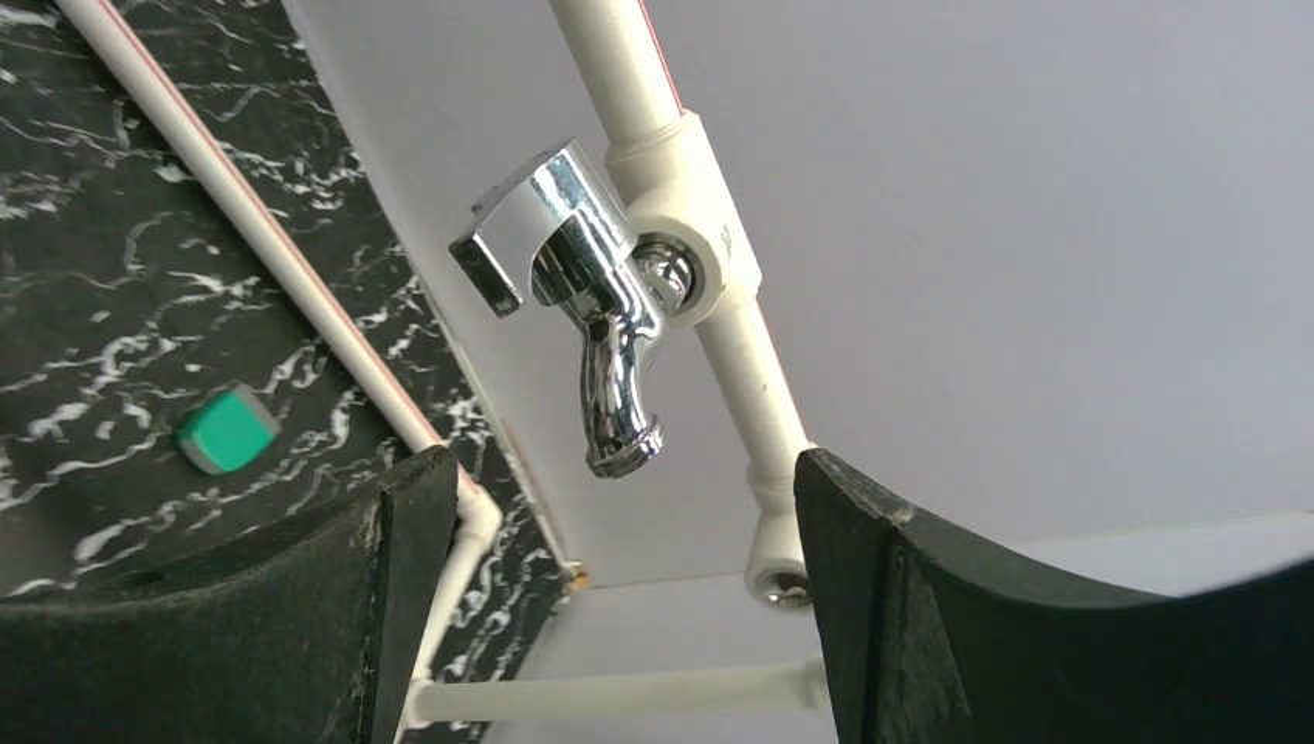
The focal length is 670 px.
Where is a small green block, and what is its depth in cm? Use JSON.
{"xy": [230, 430], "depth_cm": 43.7}
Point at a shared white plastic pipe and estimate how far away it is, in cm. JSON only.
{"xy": [143, 78], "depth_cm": 43.3}
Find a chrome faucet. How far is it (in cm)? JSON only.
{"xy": [549, 208], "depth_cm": 13.6}
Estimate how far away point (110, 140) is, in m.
0.426
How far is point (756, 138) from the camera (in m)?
0.571
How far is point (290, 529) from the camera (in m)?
0.096
